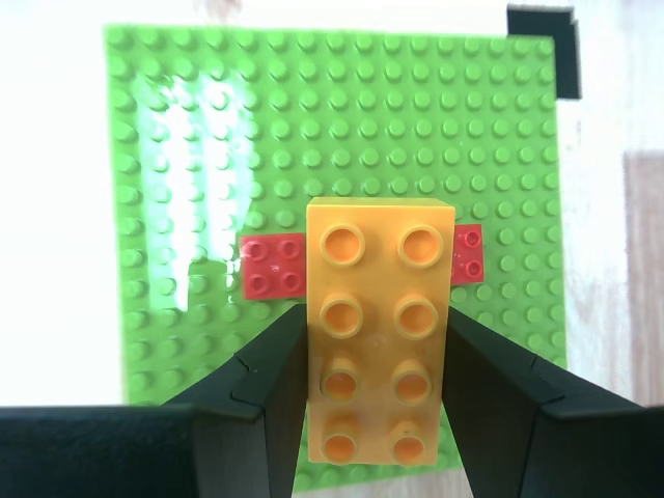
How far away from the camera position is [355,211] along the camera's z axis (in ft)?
0.299

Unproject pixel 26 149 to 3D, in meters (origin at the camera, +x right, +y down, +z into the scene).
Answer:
(-0.159, -0.051, 0.207)

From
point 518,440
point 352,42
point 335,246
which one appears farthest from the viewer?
point 352,42

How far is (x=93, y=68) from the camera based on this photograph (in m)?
0.211

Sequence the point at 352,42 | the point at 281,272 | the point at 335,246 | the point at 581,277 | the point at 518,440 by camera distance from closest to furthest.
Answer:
1. the point at 518,440
2. the point at 335,246
3. the point at 281,272
4. the point at 352,42
5. the point at 581,277

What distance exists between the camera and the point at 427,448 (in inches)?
4.05

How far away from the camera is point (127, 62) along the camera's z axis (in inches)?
8.28

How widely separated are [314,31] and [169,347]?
0.623ft

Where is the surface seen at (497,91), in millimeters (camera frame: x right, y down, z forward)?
(95, -94, 244)

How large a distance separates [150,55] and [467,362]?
0.721 ft

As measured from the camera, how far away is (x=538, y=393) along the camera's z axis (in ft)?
0.203

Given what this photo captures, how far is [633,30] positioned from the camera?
259 mm

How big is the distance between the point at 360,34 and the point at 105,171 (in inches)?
6.21

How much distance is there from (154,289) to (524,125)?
233 millimetres

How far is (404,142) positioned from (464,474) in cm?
20.3

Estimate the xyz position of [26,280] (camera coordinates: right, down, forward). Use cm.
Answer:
(-16.1, 1.6, 20.9)

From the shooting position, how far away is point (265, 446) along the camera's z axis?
0.060m

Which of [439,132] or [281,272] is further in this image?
[439,132]

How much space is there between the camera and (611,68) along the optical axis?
0.842 feet

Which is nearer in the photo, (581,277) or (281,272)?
(281,272)

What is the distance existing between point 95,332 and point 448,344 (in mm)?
197

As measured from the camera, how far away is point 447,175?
24.1 centimetres

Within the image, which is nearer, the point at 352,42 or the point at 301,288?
the point at 301,288
